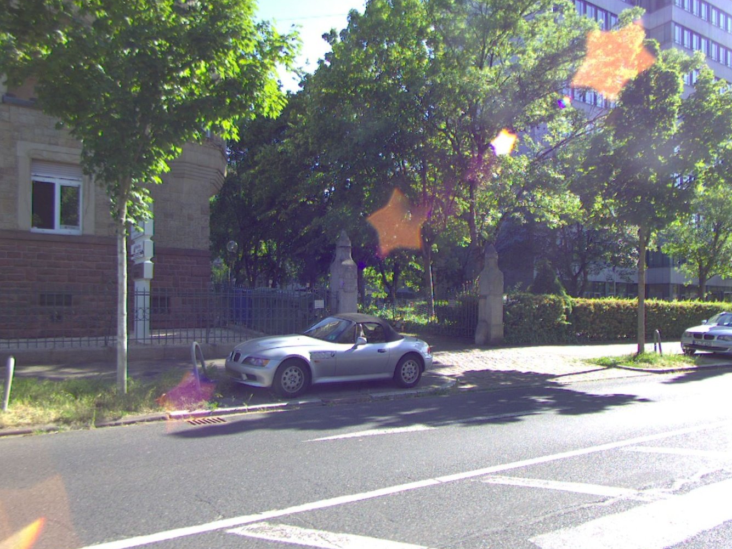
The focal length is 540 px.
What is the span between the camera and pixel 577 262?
146 ft

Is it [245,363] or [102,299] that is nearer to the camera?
[245,363]

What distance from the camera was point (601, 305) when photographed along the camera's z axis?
21.9m

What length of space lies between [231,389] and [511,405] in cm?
438

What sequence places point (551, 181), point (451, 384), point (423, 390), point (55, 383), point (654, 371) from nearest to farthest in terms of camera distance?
point (55, 383) < point (423, 390) < point (451, 384) < point (654, 371) < point (551, 181)

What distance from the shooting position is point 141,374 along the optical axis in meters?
8.67

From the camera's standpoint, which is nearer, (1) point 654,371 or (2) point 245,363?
(2) point 245,363

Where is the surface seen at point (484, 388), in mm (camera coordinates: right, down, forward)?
(2174, 2032, 10135)

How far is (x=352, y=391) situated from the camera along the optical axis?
9.09 m

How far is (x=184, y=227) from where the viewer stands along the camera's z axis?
60.2 ft

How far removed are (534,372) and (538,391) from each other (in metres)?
2.31

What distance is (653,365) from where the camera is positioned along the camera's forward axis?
1449 centimetres

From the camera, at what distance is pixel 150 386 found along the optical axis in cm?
776

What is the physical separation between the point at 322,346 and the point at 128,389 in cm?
314

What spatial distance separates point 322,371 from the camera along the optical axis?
9.03 meters

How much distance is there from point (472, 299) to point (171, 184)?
1113 cm

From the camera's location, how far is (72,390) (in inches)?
292

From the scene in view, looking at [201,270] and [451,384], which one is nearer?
[451,384]

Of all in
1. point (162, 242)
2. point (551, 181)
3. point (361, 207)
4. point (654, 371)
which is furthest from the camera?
point (361, 207)

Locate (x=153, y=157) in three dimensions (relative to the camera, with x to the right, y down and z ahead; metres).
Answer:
(-3.22, -1.69, 7.99)

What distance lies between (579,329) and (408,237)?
51.3 feet

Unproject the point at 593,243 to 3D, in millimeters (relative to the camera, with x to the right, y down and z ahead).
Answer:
(15895, -2072, 39671)

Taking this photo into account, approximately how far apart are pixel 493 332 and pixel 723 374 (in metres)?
6.72
